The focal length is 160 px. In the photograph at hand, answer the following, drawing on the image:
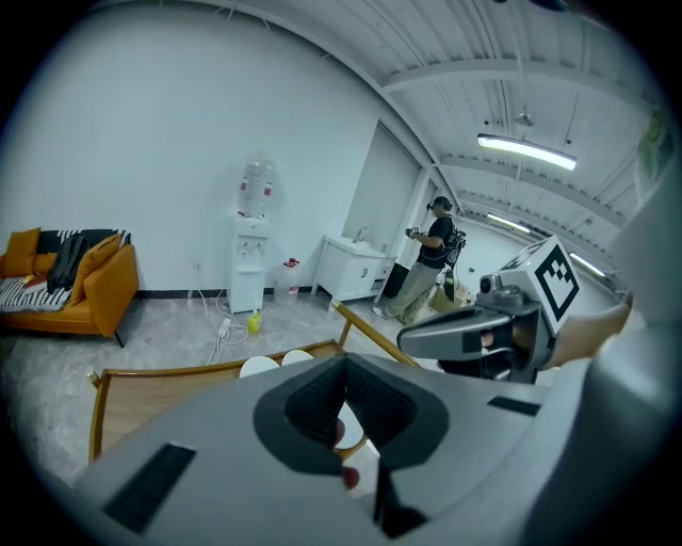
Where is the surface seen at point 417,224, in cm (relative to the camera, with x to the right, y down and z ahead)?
(167.7, -108.9, 327.6)

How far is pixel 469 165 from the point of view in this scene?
2.030 m

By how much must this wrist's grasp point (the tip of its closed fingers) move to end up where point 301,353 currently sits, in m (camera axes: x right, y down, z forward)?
(-0.120, 0.170, 0.306)

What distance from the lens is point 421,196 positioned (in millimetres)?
2756

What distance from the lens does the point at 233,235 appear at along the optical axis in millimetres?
1071

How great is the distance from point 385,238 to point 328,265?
137.1 centimetres

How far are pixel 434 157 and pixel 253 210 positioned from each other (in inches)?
121.23

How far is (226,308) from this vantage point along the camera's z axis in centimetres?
131.2

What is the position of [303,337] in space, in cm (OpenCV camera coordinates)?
(-34.1, 57.4, 136.9)

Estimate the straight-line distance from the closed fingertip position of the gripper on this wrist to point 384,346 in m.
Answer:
0.326

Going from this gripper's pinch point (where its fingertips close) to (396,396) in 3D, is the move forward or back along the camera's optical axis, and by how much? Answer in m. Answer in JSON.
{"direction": "back", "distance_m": 0.052}

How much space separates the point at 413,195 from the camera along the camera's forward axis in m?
2.732

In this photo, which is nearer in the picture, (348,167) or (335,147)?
(335,147)

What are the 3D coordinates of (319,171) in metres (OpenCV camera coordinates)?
(-0.228, -1.067, 1.497)

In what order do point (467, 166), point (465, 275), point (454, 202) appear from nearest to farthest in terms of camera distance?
1. point (467, 166)
2. point (454, 202)
3. point (465, 275)

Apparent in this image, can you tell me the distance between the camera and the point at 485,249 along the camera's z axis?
395.3 centimetres

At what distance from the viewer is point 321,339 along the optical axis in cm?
141.8

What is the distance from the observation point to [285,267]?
157.6 cm

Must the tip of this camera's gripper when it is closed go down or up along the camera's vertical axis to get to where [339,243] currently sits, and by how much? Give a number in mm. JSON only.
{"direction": "up", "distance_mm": 383}

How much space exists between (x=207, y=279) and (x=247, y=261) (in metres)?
0.531

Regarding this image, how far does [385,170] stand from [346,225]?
1.067 m

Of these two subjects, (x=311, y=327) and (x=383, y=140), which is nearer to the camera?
(x=311, y=327)

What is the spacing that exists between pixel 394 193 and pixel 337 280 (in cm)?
181.6

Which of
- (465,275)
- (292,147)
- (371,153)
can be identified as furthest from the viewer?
(465,275)

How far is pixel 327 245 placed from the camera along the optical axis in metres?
1.890

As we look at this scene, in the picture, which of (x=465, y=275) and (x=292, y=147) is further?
(x=465, y=275)

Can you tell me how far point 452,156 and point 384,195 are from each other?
5.496 feet
